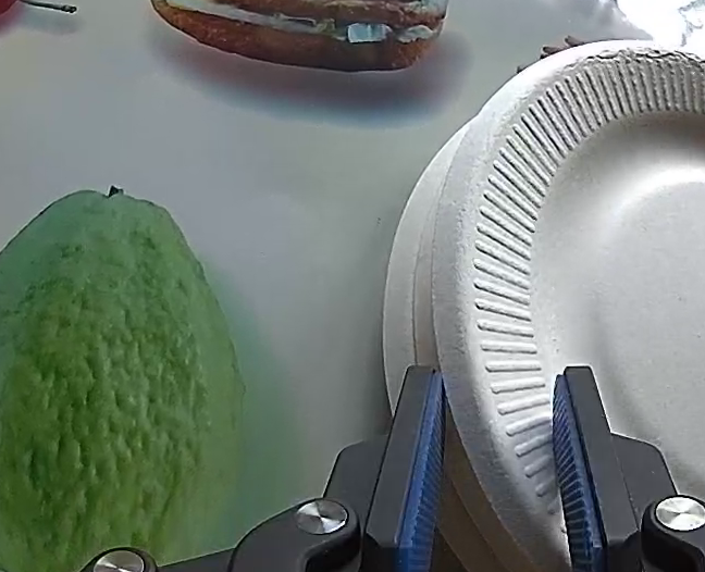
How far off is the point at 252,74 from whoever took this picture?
About 17.7 cm
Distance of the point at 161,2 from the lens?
About 18.1 cm
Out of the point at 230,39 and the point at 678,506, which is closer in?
The point at 678,506
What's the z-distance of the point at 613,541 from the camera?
About 7.3 cm
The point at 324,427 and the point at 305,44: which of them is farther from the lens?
The point at 305,44
